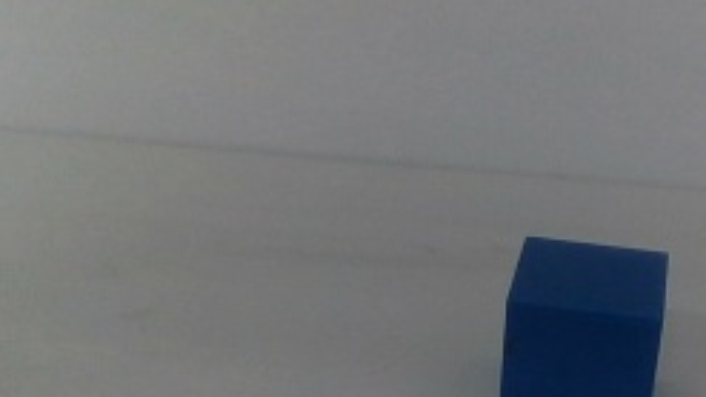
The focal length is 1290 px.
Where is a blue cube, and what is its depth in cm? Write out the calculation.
Location: (584, 312)
Opposite edges: (506, 333), (659, 352)
Size in pixels = sqrt((659 - 506)^2 + (352 - 333)^2) = 154 px
True size: about 5.0 cm
Depth = focal length * true size / size in pixels = 1290 * 5.0 / 154 = 41.9 cm
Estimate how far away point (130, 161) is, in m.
0.626
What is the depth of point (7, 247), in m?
0.537
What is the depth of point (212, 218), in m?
0.578
